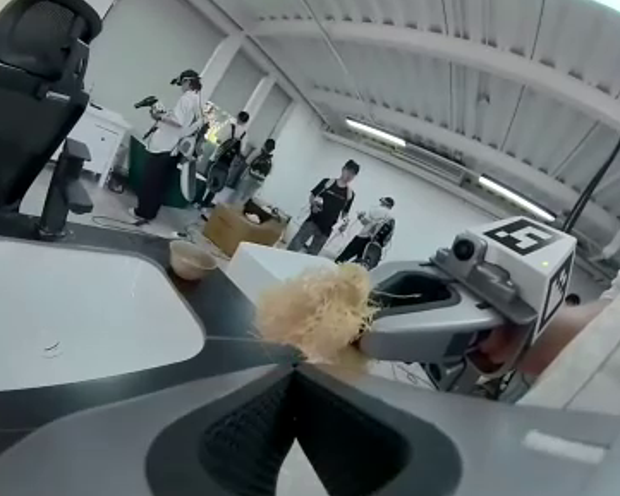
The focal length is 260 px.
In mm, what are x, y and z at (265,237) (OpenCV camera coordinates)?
(-546, -126, 3135)

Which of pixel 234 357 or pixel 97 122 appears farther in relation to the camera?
pixel 97 122

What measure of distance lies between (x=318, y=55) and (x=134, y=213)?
3106mm

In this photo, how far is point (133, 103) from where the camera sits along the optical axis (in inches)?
103.48

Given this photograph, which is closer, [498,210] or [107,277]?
[107,277]

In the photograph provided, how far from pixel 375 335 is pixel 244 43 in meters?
4.401

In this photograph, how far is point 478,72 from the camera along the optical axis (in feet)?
6.226

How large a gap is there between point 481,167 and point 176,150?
4167 mm

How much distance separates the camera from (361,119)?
409.4cm

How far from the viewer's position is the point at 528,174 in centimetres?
272.3

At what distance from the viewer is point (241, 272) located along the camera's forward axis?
1.610 meters

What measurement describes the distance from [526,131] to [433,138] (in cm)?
134.3

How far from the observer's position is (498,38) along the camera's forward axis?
1388 mm

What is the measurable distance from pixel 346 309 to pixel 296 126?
4928 millimetres

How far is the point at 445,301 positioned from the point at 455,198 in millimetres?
4721

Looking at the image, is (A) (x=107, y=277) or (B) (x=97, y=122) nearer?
(A) (x=107, y=277)

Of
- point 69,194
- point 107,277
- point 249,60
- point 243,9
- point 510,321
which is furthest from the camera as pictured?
point 249,60

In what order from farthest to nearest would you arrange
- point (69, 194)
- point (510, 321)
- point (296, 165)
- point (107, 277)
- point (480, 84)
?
point (296, 165) → point (480, 84) → point (107, 277) → point (69, 194) → point (510, 321)

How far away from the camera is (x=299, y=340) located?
0.400ft

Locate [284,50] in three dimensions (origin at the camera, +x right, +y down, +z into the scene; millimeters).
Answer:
(-352, -2967, 3300)

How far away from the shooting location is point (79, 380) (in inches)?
8.38

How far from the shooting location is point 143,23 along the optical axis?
218.1cm

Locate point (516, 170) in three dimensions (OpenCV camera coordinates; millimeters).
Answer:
(2665, -967, 2807)
